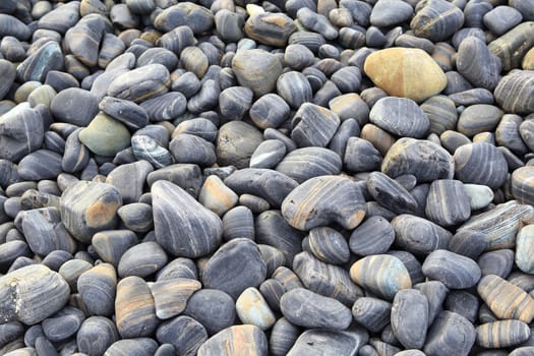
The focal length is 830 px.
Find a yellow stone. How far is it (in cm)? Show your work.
Location: (405, 72)
Opposite edges: (365, 62), (446, 83)
Apparent span = sqrt((446 - 365)^2 + (83 - 62)^2) = 84 px
Physical span: about 9.5 cm
Distance = focal length * physical span / apparent span = 830 * 9.5 / 84 = 93.9 cm
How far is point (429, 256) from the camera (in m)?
0.785
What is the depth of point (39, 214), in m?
0.842
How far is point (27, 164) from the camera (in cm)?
90.3
